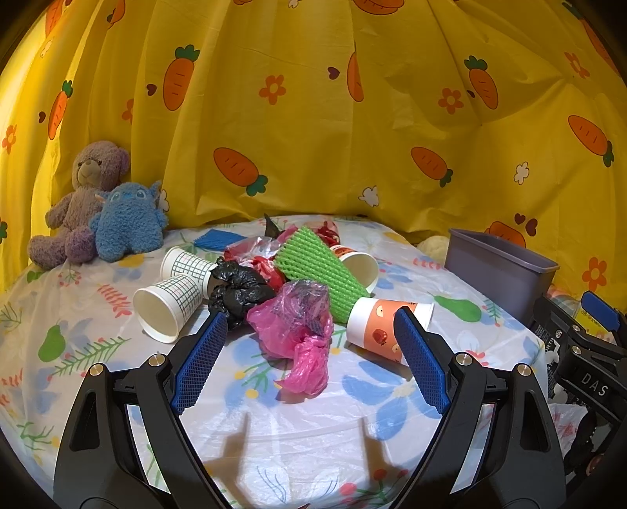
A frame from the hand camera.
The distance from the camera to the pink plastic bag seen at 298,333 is 20.3 centimeters.
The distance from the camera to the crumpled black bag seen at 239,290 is 25.4 centimeters.
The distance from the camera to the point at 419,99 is 54.0 centimeters.
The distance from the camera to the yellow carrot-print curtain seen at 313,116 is 48.6 centimeters.
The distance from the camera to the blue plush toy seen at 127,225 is 39.7 centimeters.
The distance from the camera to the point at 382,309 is 22.1 centimeters.
